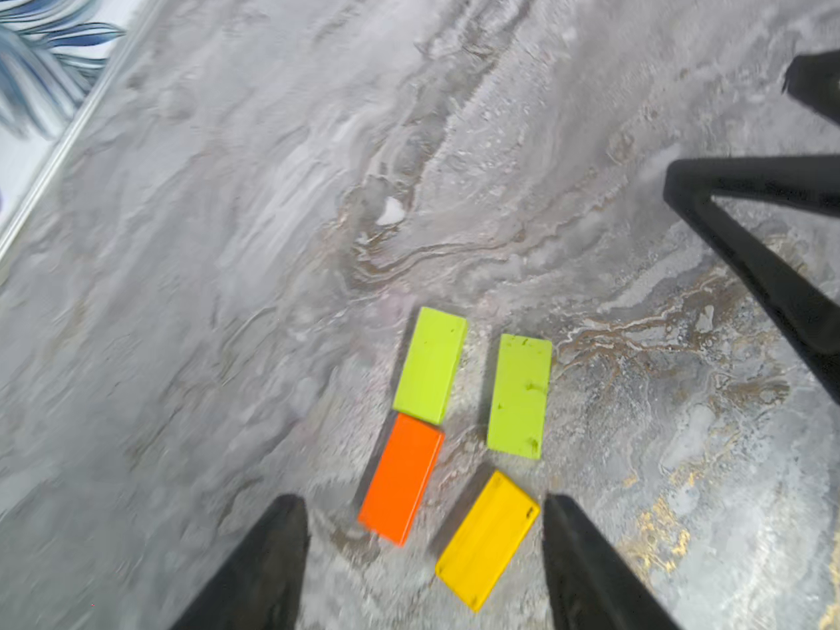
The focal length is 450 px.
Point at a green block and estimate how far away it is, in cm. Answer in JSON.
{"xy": [521, 386], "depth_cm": 24.9}
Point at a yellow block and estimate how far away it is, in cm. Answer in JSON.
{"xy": [472, 563], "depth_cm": 23.4}
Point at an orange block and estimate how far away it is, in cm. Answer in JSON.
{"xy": [410, 452], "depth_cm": 25.4}
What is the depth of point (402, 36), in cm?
34.5
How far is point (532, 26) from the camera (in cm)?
32.3
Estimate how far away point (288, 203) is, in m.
0.329
